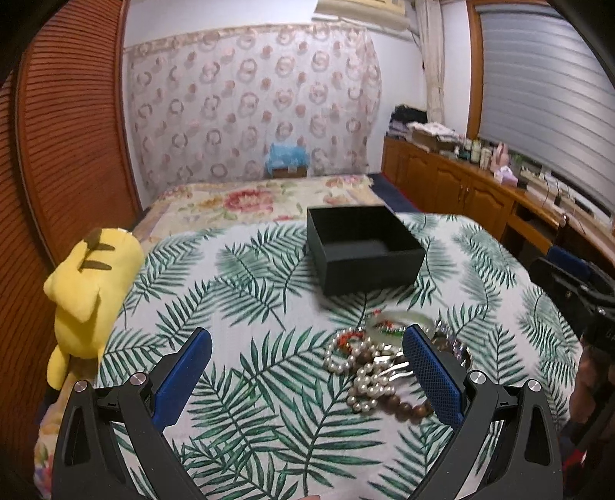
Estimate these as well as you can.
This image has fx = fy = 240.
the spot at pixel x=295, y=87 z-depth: 1.64 meters
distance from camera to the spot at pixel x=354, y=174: 2.17 meters
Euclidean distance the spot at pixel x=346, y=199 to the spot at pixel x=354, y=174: 1.11 meters
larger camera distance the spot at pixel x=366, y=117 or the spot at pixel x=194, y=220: The spot at pixel x=366, y=117
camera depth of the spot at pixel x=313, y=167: 2.10 meters
